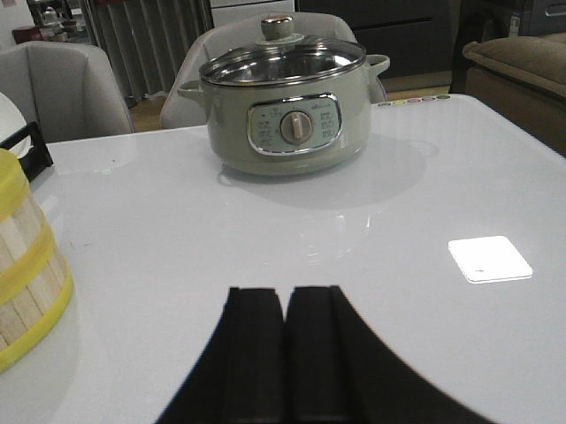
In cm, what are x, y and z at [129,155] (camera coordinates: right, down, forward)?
(-26.2, -8.0, 75.9)

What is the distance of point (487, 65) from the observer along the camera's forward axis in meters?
1.486

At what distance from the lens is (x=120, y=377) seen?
0.343m

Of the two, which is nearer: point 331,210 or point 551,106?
point 331,210

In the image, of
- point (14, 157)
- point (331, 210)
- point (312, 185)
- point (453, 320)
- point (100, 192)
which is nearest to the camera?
point (453, 320)

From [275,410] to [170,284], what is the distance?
0.380 m

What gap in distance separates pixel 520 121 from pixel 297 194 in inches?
42.55

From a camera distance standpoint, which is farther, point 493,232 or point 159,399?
point 493,232

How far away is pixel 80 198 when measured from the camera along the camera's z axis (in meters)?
0.634

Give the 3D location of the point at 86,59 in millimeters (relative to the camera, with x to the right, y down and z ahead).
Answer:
(-412, -302, 932)

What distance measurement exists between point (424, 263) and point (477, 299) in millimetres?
60

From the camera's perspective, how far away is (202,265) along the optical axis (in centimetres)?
45.7

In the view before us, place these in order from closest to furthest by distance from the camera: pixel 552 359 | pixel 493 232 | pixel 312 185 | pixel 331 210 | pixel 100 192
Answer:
pixel 552 359 → pixel 493 232 → pixel 331 210 → pixel 312 185 → pixel 100 192

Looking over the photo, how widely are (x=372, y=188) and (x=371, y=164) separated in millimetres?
71

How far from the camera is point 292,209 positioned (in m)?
0.537

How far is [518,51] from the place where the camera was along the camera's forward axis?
1.356m

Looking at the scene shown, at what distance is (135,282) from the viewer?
0.446 meters

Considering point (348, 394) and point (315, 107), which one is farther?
point (315, 107)

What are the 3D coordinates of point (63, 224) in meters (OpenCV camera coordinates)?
(-0.282, 0.030, 0.571)

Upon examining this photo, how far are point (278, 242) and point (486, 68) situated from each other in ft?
4.420

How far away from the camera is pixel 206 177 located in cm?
64.6

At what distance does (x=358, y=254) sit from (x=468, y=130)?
37.1 centimetres

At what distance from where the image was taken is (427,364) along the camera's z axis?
321 millimetres
